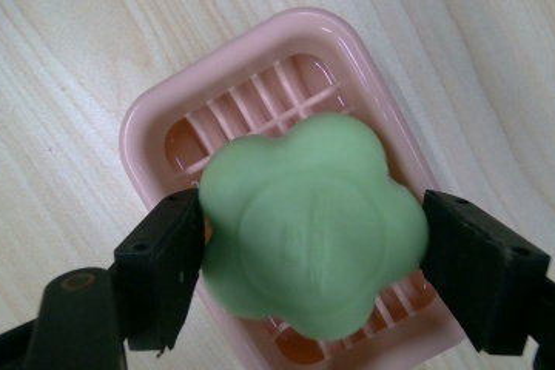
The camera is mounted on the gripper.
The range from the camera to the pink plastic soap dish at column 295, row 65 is 118 millimeters.
